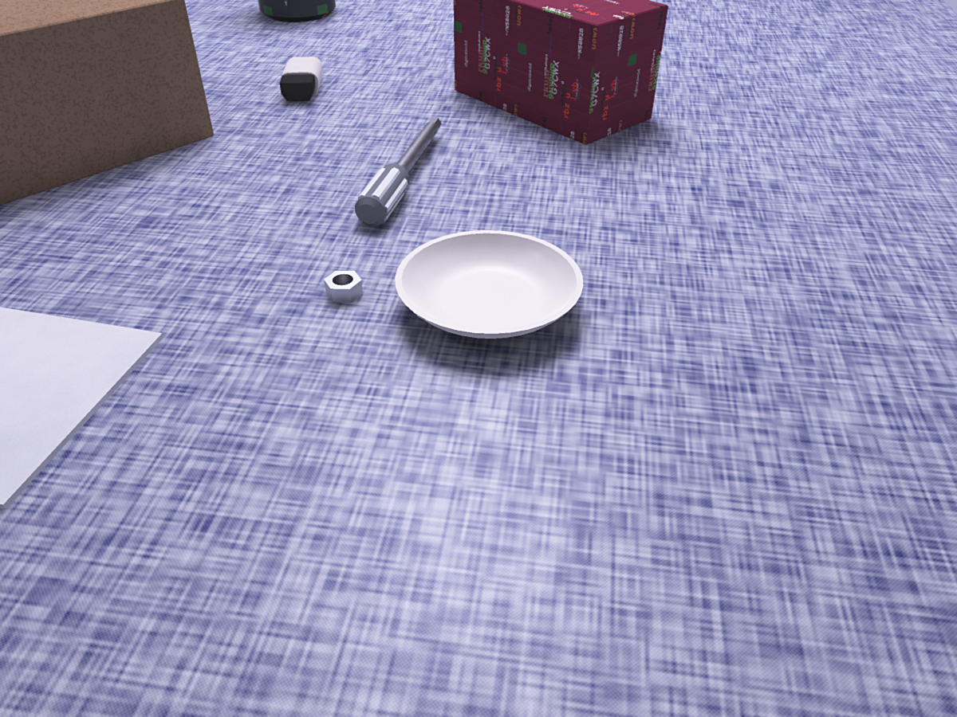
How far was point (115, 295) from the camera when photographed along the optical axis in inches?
15.04

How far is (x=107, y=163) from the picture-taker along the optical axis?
0.49 metres

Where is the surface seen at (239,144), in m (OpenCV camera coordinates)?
(-0.162, -0.146, 0.524)

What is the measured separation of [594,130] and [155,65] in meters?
0.29

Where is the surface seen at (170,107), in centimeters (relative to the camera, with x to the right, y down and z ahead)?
(-20.1, -16.4, 50.2)

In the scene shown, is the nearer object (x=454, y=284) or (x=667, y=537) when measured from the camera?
(x=667, y=537)

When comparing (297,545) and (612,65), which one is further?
(612,65)

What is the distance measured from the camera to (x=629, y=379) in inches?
13.19

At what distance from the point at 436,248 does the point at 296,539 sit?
0.581 feet

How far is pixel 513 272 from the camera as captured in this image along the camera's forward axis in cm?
39.3

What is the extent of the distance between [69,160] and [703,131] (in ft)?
1.37

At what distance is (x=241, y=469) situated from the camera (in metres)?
0.29

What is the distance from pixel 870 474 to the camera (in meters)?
0.29

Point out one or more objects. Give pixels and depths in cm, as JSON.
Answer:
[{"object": "screwdriver", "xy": [392, 180], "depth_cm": 44.4}, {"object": "box", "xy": [561, 60], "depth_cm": 51.0}]

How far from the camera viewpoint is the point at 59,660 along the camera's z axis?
232 mm

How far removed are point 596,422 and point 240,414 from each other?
14.6 cm

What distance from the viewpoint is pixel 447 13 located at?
30.50 inches

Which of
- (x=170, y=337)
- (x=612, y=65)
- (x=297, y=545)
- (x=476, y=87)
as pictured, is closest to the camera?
(x=297, y=545)
